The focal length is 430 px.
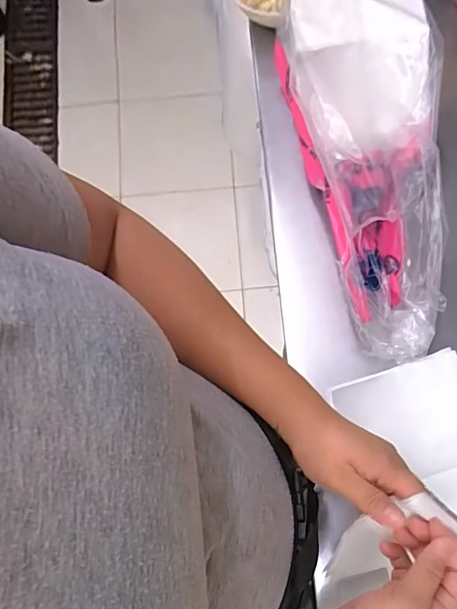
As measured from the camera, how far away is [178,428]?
0.696ft

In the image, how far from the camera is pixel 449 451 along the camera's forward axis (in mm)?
417

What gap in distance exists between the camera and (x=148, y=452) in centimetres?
18.9

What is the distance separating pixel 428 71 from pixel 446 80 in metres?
0.272

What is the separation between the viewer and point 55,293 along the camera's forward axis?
0.202 m

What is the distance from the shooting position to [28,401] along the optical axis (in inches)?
6.85

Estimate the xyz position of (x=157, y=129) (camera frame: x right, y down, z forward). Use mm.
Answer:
(-234, -618, 2100)

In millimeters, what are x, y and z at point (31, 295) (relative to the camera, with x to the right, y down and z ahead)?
(-73, 3, 196)

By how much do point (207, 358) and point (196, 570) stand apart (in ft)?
0.573

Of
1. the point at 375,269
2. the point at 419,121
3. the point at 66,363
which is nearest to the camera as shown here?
the point at 66,363

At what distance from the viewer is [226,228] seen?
5.828ft

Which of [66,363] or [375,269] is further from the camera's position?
[375,269]

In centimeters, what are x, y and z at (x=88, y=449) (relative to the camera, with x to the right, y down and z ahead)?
(-5.3, 5.9, 17.5)

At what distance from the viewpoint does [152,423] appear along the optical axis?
0.197m

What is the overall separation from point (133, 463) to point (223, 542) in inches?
4.14

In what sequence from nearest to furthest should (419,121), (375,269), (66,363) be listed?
(66,363) < (375,269) < (419,121)

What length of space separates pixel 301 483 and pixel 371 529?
0.069m

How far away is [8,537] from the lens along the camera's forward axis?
0.485ft

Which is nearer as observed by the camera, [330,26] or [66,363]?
[66,363]

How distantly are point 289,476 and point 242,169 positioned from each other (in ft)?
4.980

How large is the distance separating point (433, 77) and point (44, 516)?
604 mm

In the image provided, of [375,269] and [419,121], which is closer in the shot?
[375,269]

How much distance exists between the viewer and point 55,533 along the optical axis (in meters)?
0.155
